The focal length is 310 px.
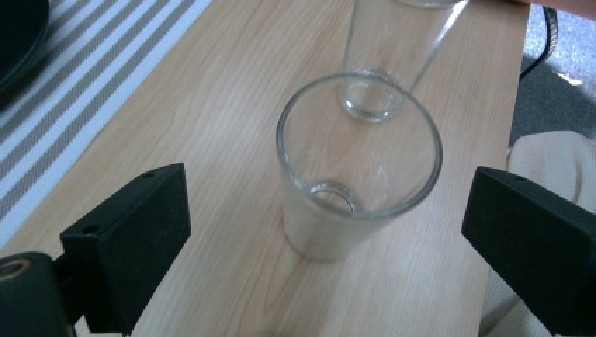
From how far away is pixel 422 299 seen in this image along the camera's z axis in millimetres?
195

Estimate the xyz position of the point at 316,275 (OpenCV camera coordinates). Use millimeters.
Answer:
(12, 70, 199)

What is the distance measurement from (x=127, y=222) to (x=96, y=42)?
0.929 feet

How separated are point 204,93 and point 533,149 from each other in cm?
30.0

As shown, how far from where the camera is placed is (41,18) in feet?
0.833

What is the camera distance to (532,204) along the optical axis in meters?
0.072

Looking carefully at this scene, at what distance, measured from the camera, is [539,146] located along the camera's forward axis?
281 millimetres

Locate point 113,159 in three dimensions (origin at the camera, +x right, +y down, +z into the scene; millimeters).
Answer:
(-139, -7, 227)

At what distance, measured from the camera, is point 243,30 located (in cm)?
28.7

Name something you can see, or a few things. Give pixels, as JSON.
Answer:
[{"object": "glass", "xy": [359, 162]}]

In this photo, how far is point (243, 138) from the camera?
23.9 centimetres

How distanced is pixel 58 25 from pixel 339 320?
348mm

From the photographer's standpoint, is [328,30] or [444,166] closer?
[444,166]

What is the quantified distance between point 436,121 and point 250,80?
160mm

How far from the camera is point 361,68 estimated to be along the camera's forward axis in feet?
0.706

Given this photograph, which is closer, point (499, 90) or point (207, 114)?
point (207, 114)

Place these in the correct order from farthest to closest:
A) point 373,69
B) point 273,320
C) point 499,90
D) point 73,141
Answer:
1. point 499,90
2. point 73,141
3. point 373,69
4. point 273,320

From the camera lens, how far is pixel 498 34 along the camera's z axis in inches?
11.69
